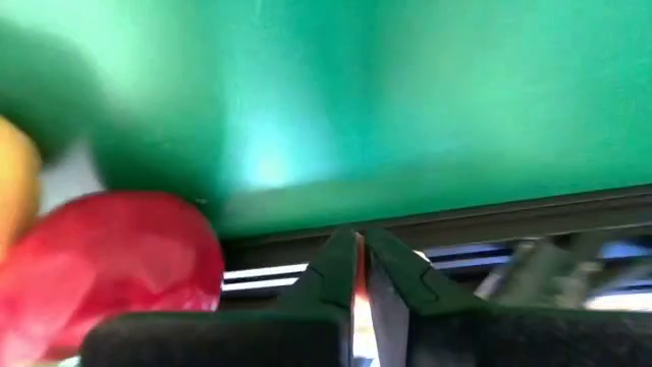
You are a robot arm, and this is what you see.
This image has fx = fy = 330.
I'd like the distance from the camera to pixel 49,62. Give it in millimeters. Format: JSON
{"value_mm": 88}
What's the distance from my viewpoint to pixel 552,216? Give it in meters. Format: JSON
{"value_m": 0.123}
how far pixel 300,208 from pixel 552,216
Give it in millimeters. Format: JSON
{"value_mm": 96}
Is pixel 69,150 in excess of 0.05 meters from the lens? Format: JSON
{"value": true}
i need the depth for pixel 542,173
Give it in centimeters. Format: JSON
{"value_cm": 11.3}
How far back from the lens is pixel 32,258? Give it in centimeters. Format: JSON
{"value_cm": 9.1}
